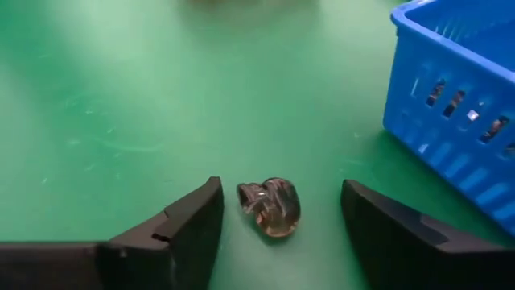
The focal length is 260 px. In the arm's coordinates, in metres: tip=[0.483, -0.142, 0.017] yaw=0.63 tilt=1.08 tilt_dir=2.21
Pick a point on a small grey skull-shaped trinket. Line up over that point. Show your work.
Small grey skull-shaped trinket: at (269, 207)
Spot straight below the gripper: (284, 190)
Gap right in the image ≈ -0.006 m
Gap up in the image ≈ -0.010 m
Image right, in the arm's axes = (cos(yaw), sin(yaw)) = (cos(0.63), sin(0.63)) = (0.808, 0.589)
Image up, in the arm's axes = (-sin(yaw), cos(yaw)) = (-0.589, 0.808)
Move = gap right * image right + gap up * image up = -0.006 * (0.808, 0.589) + (-0.010) * (-0.589, 0.808) = (0.001, -0.012) m
Goal = tip + move = (0.483, -0.142) + (0.001, -0.012) = (0.484, -0.154) m
Length of the move = sqrt(0.001^2 + (-0.012)^2) = 0.012 m
Lined up before moving (within 0.02 m)? 0.012 < 0.02, so yes
